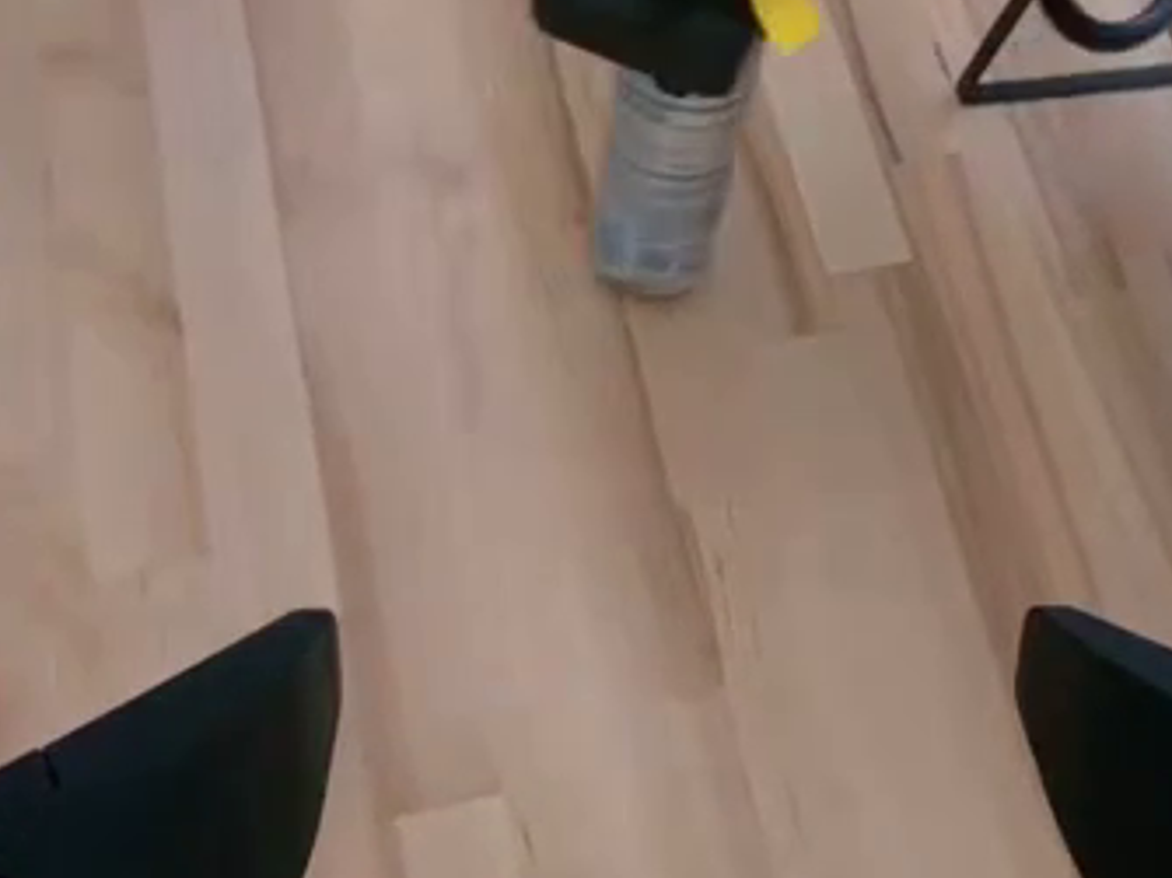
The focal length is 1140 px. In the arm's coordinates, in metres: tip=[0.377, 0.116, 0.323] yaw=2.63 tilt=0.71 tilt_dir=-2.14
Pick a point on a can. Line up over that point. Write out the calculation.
Can: at (669, 169)
Where the gripper would land: (563, 808)
Error right in the image ≈ 0.030 m
Error up in the image ≈ 0.206 m
Image right, in the arm's axes = (cos(yaw), sin(yaw)) = (cos(2.63), sin(2.63)) = (-0.872, 0.490)
Image up, in the arm's axes = (-sin(yaw), cos(yaw)) = (-0.490, -0.872)
Move = error right * image right + error up * image up = 0.030 * (-0.872, 0.490) + 0.206 * (-0.490, -0.872) = (-0.127, -0.165) m
New position = tip + move = (0.377, 0.116) + (-0.127, -0.165) = (0.250, -0.049) m
Length of the move = sqrt((-0.127)^2 + (-0.165)^2) = 0.208 m
Lined up already (within 0.02 m)? 0.208 >= 0.02, so no
